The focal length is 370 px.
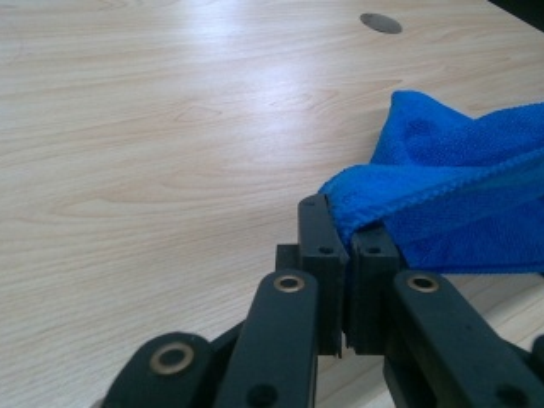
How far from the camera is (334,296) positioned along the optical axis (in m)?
0.076

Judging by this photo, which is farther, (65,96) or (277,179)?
(65,96)

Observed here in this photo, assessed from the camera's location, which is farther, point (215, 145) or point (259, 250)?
point (215, 145)

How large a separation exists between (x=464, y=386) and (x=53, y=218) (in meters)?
0.187

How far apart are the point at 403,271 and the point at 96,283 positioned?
137mm

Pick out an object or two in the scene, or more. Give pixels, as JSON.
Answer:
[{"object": "taut folded band", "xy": [510, 162]}]

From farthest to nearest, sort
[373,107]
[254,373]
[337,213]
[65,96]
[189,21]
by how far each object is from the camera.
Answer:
[189,21] → [373,107] → [65,96] → [337,213] → [254,373]

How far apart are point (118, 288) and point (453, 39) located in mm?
425

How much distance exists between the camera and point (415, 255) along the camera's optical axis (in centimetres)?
17.7

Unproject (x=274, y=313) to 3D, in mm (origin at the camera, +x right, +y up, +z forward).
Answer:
(1, -19, 62)

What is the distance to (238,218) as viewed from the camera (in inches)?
7.71

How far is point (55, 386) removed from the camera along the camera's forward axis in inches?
5.32

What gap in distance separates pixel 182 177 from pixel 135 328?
87 millimetres

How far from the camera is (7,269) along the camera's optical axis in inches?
6.33

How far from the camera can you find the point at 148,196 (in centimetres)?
19.7

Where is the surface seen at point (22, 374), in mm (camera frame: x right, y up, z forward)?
(-89, -61, 136)

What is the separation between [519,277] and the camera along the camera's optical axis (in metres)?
0.196

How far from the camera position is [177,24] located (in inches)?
12.73
